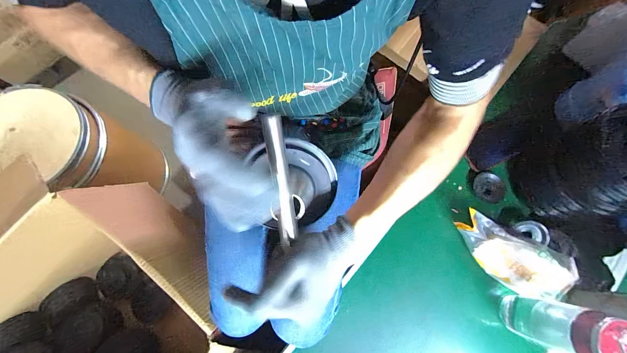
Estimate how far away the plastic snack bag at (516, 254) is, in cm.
46.5
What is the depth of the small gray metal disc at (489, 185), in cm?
51.8
